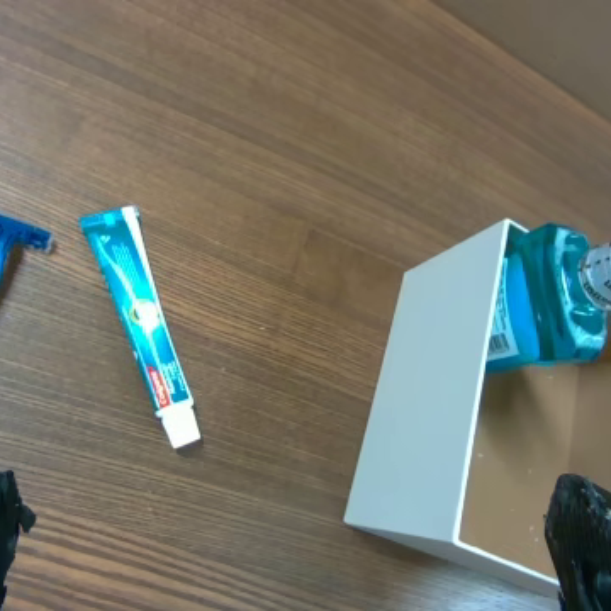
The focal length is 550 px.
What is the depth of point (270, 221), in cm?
37.7
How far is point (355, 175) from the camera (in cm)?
41.8
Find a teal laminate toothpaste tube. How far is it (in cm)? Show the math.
Position in the image: (112, 228)
Endpoints: (106, 210), (198, 440)
Span in pixels = sqrt((198 - 106)**2 + (440 - 210)**2) = 248 px
Physical span ~ 14.3 cm
Distance from the camera = focal length * physical span / span in pixels = 550 * 14.3 / 248 = 31.7 cm
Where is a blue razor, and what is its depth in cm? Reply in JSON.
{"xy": [16, 235], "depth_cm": 29.6}
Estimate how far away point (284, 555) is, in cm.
32.0
